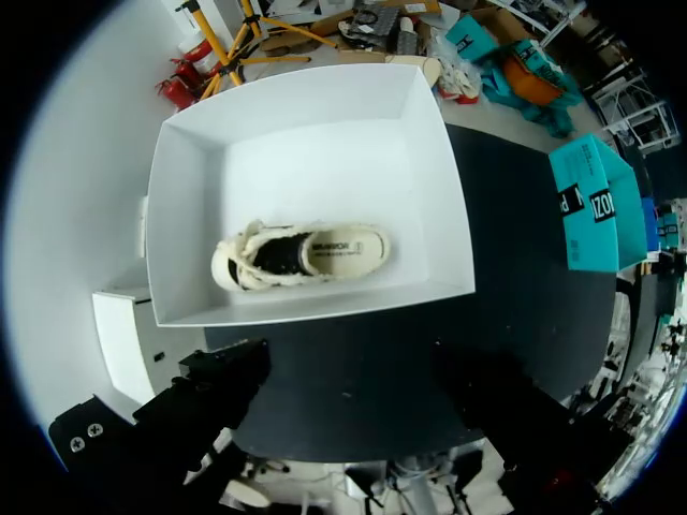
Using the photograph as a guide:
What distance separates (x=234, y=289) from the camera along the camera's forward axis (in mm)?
292

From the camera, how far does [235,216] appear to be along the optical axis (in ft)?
1.109

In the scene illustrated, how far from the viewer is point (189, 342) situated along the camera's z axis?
1.038m

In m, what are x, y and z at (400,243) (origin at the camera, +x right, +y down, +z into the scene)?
(0.078, -0.032, 0.341)

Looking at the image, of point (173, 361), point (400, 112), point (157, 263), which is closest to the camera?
point (157, 263)

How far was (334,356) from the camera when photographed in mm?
345

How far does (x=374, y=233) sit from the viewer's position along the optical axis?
303mm

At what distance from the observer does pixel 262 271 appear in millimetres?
254

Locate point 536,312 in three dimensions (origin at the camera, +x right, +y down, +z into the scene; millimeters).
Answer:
(390, 103, 349)

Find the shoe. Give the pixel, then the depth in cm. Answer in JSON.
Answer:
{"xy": [301, 255], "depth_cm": 26.2}

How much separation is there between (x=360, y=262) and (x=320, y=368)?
0.189m

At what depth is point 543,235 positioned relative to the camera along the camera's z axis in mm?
348

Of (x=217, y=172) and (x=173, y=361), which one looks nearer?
(x=217, y=172)

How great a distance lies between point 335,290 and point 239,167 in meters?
0.267

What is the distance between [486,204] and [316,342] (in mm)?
380

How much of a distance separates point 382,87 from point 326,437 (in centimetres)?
60.4

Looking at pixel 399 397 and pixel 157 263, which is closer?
pixel 157 263

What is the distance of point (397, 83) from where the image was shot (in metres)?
0.238
